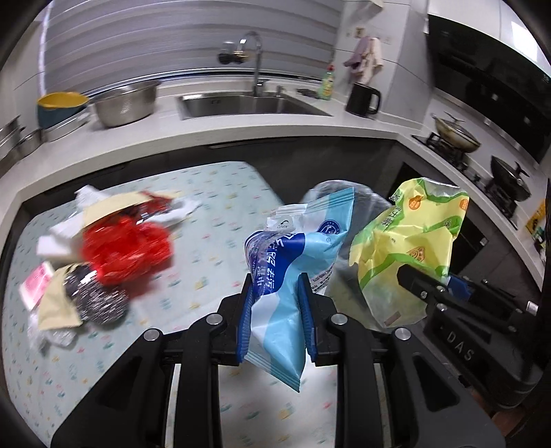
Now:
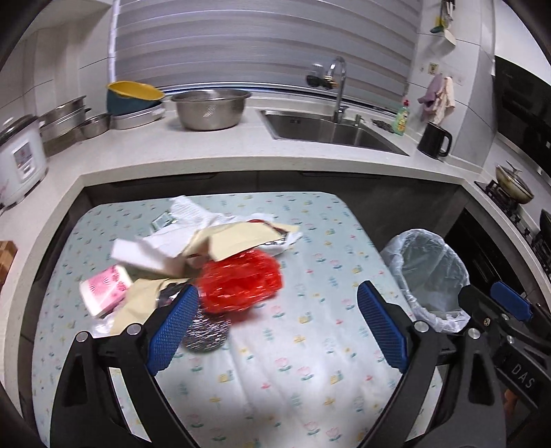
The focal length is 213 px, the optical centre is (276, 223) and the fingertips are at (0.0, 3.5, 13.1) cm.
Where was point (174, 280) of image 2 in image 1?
[81, 263]
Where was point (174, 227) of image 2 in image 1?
[75, 214]
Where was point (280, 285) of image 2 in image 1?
[169, 252]
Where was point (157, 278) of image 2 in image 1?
[70, 263]
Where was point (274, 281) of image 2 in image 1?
[163, 248]
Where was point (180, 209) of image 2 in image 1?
[84, 198]
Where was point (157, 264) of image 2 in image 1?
[66, 249]
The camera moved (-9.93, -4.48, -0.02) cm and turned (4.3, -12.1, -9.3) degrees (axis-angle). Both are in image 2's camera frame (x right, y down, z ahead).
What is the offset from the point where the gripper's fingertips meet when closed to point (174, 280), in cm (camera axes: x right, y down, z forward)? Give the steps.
Same point in image 1: (81, 263)
Lens distortion: too large to triangulate
Depth by eye ≈ 25.6 cm
Right of the camera ≈ -13.8 cm
Down from the camera ≈ 7.6 cm
Offset = (right, down, depth) - fingertips = (-13.8, 7.6, 25.6) - (0.0, 3.5, 13.1) = (-13.8, 4.1, 12.5) cm
Between the fingers? no
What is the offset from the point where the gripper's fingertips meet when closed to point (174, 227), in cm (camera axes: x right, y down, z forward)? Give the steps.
Same point in image 1: (75, 214)
Lens distortion: too large to triangulate
Depth by eye ≈ 26.3 cm
Right of the camera ≈ -13.8 cm
Down from the camera ≈ 0.6 cm
Offset = (right, down, depth) - fingertips = (-13.8, 0.6, 26.3) - (0.0, 3.5, 13.1) = (-13.8, -2.9, 13.2) cm
Between the fingers? no
